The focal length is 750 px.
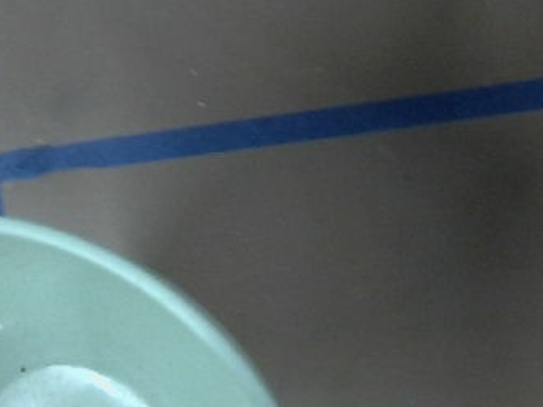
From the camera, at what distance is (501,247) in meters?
0.256

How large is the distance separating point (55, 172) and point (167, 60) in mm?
56

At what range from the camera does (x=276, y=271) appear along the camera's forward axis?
262mm

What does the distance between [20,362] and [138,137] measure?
10.1 centimetres

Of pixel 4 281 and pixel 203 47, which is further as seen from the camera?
pixel 203 47

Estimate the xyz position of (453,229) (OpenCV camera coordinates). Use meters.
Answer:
(0.062, 0.009, 0.256)

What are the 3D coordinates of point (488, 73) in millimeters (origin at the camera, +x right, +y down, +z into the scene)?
(72, -43, 252)

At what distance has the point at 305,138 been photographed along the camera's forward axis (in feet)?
0.848

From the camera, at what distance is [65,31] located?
0.860 ft

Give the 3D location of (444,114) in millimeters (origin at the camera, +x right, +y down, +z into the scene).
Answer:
(58, -30, 254)

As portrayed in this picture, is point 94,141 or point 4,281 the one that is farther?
point 94,141

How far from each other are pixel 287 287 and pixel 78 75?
0.340 ft

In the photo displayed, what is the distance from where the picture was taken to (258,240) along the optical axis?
262 mm

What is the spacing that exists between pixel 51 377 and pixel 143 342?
2.9 cm

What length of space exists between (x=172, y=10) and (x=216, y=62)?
0.075 ft

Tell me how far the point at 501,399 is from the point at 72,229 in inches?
6.42

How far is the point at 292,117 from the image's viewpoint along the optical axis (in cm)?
25.8

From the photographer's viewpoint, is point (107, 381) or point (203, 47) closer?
point (107, 381)

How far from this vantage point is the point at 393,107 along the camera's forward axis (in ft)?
0.838

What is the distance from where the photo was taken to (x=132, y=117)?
263 millimetres

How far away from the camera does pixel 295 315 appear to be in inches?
10.34
